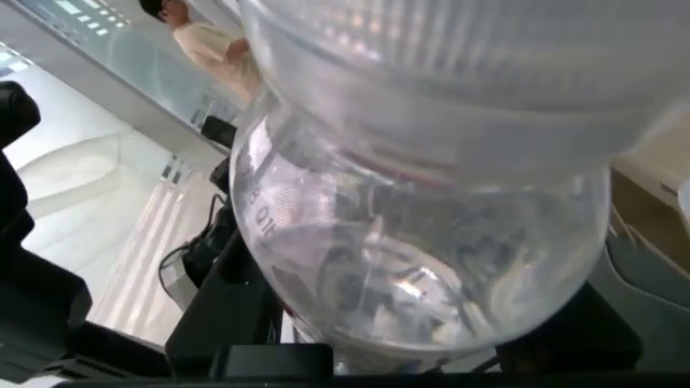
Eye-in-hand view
Q1. Tell me the distance from the camera to the point at <49, 307>. Don't use digits.
A1. twenty-four centimetres

Q2. Find the distance between the point at <49, 307> and the point at <44, 368>. Don't use digits.
A2. six centimetres

Q3. I need the actual distance from the point at <53, 301> to the point at <2, 181>, not the on-screen one. Don't use digits.
A3. nine centimetres

Q4. The point at <2, 181> — depth? Don't use digits.
A4. twenty-one centimetres

